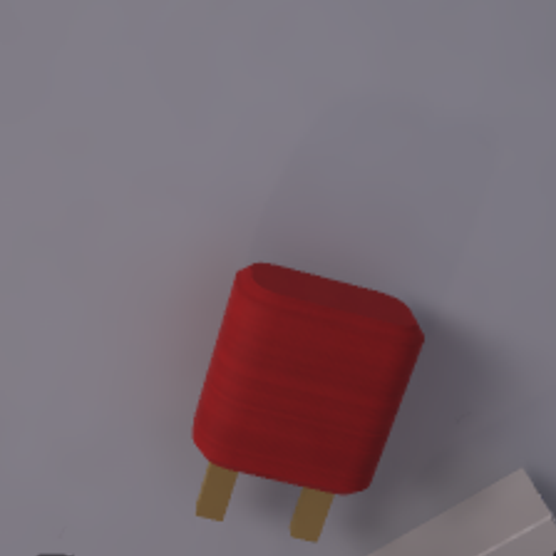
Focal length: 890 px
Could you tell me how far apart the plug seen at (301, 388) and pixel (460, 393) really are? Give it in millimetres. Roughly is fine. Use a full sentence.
Measured point to point, the plug seen at (301, 388) and pixel (460, 393) are 48 mm apart.
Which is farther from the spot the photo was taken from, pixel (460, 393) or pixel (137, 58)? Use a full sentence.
Comparing pixel (137, 58) and pixel (460, 393), the more distant object is pixel (460, 393).
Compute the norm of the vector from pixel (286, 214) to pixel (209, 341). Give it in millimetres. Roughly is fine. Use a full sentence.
The direct distance between pixel (286, 214) and pixel (209, 341) works out to 33 mm.
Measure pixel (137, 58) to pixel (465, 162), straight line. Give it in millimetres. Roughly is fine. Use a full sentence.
Measured in 3D, the distance from pixel (137, 58) to pixel (465, 162) is 71 mm.
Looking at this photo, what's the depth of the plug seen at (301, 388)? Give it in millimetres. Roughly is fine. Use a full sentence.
The distance between the lens and the plug seen at (301, 388) is 177 mm.
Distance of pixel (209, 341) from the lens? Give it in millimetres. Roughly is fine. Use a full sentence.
Pixel (209, 341) appears at a camera distance of 198 mm.
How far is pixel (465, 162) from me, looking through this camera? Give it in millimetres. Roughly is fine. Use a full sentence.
The depth at pixel (465, 162) is 189 mm.
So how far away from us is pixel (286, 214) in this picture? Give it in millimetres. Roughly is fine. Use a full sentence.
Pixel (286, 214) appears at a camera distance of 190 mm.
